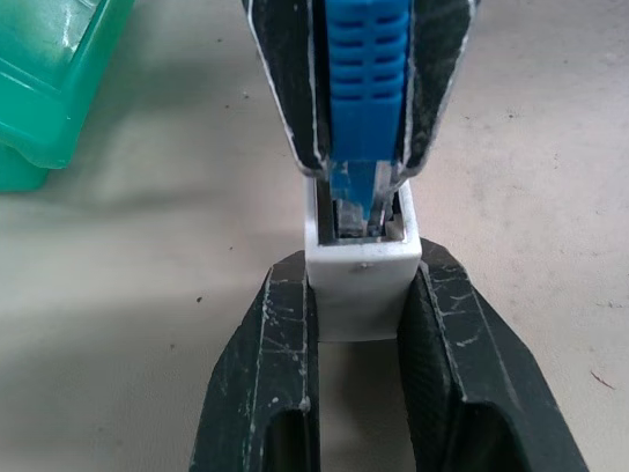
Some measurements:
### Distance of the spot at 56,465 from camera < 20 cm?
Yes.

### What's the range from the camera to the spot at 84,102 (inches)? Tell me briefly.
The spot at 84,102 has a depth from the camera of 4.7 in.

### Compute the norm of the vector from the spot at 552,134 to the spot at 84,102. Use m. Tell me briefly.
Going straight from the spot at 552,134 to the spot at 84,102 covers 0.125 m.

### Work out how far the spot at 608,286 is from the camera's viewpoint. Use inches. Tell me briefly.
From the lens, the spot at 608,286 is about 3.9 in away.

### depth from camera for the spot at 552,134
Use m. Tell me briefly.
The spot at 552,134 has a depth from the camera of 0.123 m.

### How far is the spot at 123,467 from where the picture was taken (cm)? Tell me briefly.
The camera is separated from the spot at 123,467 by 8.6 cm.

